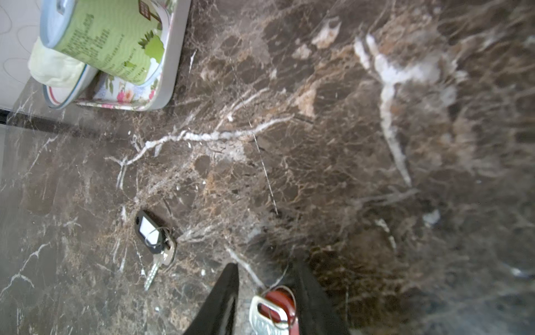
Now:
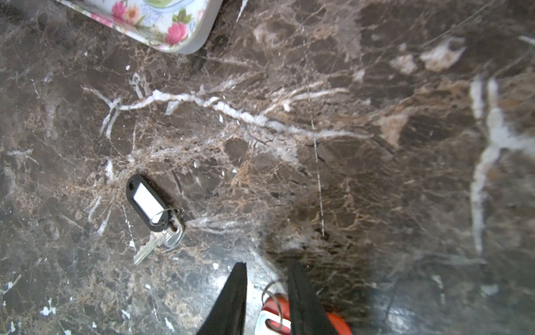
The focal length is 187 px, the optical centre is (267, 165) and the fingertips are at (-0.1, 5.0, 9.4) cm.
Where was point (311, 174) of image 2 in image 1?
[257, 164]
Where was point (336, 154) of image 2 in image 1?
[271, 140]
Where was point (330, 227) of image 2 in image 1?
[281, 204]
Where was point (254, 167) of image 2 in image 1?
[216, 174]
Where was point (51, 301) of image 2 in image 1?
out of view
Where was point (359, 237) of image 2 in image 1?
[305, 206]
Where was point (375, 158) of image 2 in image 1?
[300, 132]
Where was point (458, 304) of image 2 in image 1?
[408, 243]
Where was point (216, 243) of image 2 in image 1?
[200, 250]
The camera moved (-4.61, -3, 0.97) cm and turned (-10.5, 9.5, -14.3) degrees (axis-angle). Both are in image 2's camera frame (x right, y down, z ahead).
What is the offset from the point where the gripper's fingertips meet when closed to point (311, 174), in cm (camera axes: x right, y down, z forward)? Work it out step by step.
Same point in image 1: (257, 164)
Lens distortion: small
Corrected for the turn = (257, 164) rotated by (10.5, -9.5, 14.3) degrees = (230, 123)
Parallax in x = 230 - 311 = -81 px
Pixels from centre = 230 - 267 = -37 px
Depth = (focal length * move right - pixels from centre * move ahead) / parallax = (187 * (-4.61) - (-37) * 0.97) / (-81) = (-862.07 - (-35.89)) / (-81) = -826.18 / (-81) = 10.2 cm
Right of the camera = (x - centre x) * depth / focal length = (311 - 267) * 10.2 / 187 = 2.4 cm
Down from the camera = (y - centre y) * depth / focal length = (174 - 165) * 10.2 / 187 = 0.5 cm
From the fingertips = (right, down, depth) - fingertips = (2.4, 0.5, 10.2) - (-0.1, 5.0, 9.4) = (2.5, -4.5, 0.8) cm
Would closing now pinch that exact spot? no
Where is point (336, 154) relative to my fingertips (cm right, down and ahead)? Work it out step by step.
Same point in image 1: (271, 140)
Lens distortion: small
Corrected for the turn = (271, 140) rotated by (10.5, -9.5, 14.3) degrees = (250, 102)
Parallax in x = 250 - 336 = -86 px
Pixels from centre = 250 - 267 = -17 px
Depth = (focal length * move right - pixels from centre * move ahead) / parallax = (187 * (-4.61) - (-17) * 0.97) / (-86) = (-862.07 - (-16.49)) / (-86) = -845.58 / (-86) = 9.8 cm
Right of the camera = (x - centre x) * depth / focal length = (336 - 267) * 9.8 / 187 = 3.6 cm
Down from the camera = (y - centre y) * depth / focal length = (154 - 165) * 9.8 / 187 = -0.6 cm
From the fingertips = (right, down, depth) - fingertips = (3.6, -0.6, 9.8) - (-0.1, 5.0, 9.4) = (3.7, -5.6, 0.4) cm
Would closing now pinch that exact spot? no
